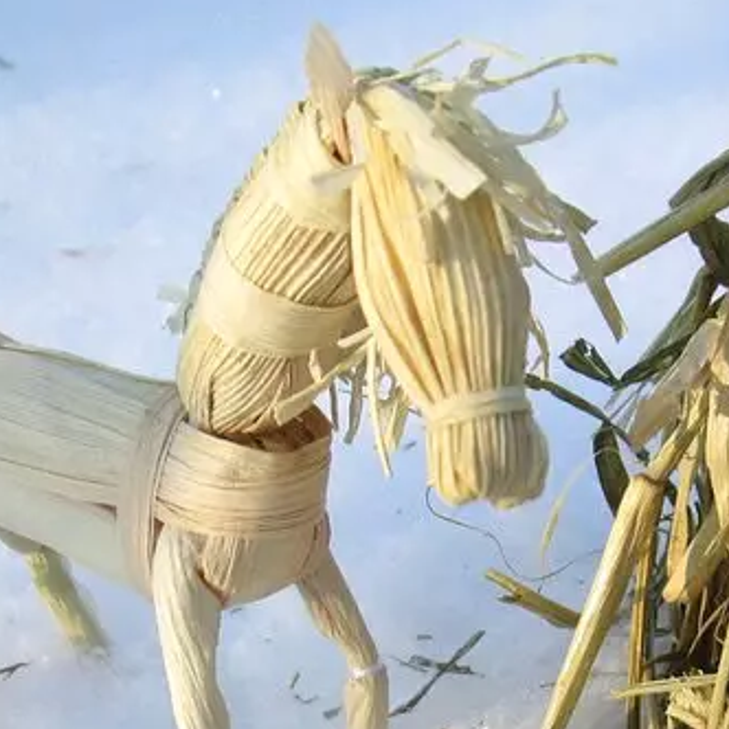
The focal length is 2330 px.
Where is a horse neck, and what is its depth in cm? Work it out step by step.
Location: (273, 288)
Edges: (229, 438), (312, 113)
Apparent size = √((312 - 229)² + (438 - 113)²) = 335 px
Actual size ≈ 5.3 cm
Depth = focal length × actual size / apparent size = 2330 × 5.3 / 335 = 36.9 cm
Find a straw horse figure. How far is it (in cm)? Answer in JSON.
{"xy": [203, 444], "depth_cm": 38.8}
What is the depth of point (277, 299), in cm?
36.5
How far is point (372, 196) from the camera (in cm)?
34.2
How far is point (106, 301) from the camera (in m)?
0.599
